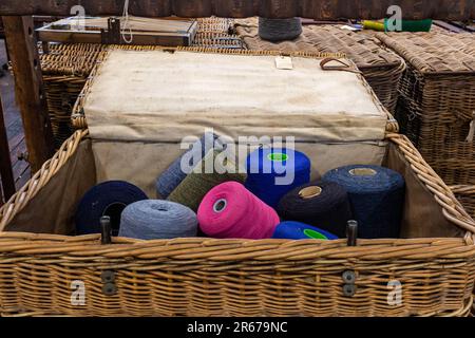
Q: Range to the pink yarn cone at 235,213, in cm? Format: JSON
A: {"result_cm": 186.9}
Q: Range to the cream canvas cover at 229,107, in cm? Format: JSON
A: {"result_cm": 220.5}
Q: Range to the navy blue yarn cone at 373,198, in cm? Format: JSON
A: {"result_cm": 206.6}
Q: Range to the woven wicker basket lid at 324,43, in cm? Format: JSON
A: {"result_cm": 304.8}
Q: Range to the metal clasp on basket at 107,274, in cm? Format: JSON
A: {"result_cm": 165.8}
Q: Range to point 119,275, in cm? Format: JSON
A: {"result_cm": 166.4}
